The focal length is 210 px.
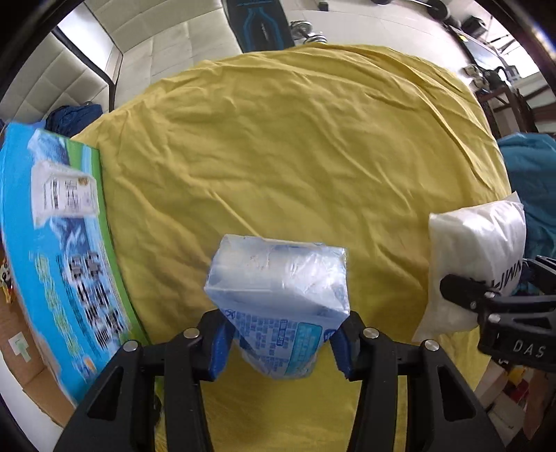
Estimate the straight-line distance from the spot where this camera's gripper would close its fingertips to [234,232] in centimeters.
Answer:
4.8

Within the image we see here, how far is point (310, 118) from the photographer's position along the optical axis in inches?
5.38

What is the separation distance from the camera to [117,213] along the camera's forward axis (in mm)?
142

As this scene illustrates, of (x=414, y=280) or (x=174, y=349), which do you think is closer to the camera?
(x=174, y=349)

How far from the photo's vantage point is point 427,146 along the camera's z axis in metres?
0.137

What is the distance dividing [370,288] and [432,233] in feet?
0.202

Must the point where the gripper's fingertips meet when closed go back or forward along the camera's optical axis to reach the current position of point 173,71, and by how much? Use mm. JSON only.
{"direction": "forward", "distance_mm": 295}

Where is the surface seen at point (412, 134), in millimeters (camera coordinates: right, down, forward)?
(113, -84, 136)

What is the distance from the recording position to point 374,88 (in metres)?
0.134

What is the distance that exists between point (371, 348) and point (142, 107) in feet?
0.728

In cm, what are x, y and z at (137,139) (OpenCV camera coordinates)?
(-11.1, -7.7, 13.6)

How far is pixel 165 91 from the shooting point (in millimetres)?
135

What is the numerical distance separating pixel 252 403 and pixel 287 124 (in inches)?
9.40

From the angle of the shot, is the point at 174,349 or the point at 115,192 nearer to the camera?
the point at 174,349

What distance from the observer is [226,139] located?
0.138 m

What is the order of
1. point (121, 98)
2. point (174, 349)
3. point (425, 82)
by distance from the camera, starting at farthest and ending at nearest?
point (121, 98) > point (425, 82) > point (174, 349)

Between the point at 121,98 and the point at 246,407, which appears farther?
the point at 121,98

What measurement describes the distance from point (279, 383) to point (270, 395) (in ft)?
0.059

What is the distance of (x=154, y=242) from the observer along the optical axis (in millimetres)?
145

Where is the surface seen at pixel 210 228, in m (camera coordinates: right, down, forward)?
(-0.044, -0.005, 0.144)

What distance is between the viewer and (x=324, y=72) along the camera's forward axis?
0.134 m

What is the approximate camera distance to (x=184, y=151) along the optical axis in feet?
0.453

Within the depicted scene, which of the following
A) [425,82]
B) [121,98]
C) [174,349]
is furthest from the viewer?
[121,98]

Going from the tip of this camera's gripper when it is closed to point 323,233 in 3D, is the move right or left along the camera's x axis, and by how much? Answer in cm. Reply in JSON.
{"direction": "right", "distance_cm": 3.3}

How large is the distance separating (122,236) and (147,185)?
0.048m

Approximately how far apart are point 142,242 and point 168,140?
8.0 centimetres

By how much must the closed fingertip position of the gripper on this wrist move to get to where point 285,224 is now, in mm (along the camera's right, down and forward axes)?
(7, -43, 14)
